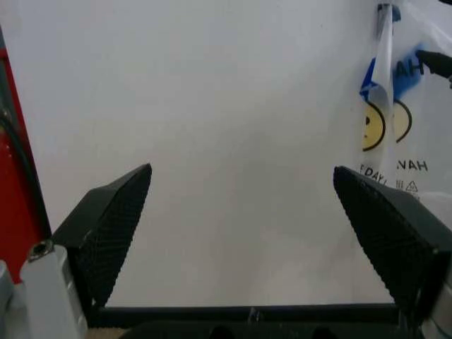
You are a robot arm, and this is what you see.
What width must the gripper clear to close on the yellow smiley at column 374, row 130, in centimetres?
4.2 centimetres.
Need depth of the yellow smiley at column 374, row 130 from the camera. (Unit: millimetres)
489 millimetres.
